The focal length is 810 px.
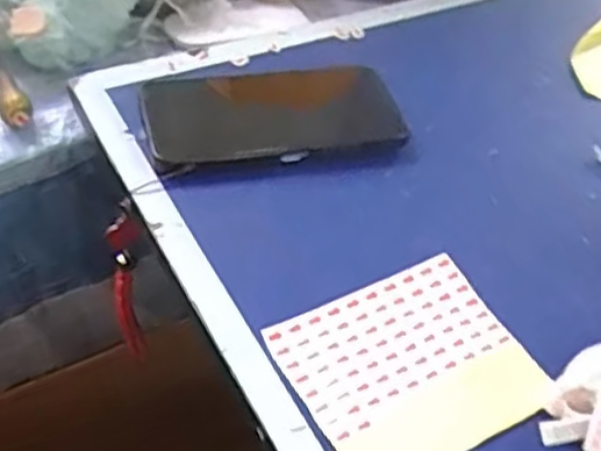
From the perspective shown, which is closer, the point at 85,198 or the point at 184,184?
the point at 184,184

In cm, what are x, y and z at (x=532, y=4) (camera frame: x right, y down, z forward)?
(18.8, -17.9, 65.9)

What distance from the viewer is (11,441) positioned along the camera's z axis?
0.699 metres

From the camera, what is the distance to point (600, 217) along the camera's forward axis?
0.502 meters

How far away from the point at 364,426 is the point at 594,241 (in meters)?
0.197

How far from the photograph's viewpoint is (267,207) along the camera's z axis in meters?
0.483

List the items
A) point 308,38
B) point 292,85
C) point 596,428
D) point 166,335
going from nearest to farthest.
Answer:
point 596,428
point 292,85
point 308,38
point 166,335

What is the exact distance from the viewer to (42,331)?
636 millimetres

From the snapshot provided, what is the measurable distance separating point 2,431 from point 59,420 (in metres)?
0.053

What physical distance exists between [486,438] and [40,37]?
387mm

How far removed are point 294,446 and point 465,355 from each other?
107 millimetres

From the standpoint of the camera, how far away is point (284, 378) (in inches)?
15.84

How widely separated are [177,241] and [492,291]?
18.1 cm

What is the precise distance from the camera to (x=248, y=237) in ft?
1.554

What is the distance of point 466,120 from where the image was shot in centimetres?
55.4

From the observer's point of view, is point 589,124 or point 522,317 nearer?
point 522,317

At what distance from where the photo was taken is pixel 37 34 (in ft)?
1.798

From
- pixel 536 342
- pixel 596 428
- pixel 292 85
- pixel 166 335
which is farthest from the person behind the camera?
pixel 166 335

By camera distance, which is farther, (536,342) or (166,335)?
(166,335)

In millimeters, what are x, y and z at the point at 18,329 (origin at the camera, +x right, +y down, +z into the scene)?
(-218, 80, 618)

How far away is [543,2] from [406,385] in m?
0.390

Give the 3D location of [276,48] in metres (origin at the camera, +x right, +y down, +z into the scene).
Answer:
(-0.018, -0.129, 0.590)

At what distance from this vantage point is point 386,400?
399mm
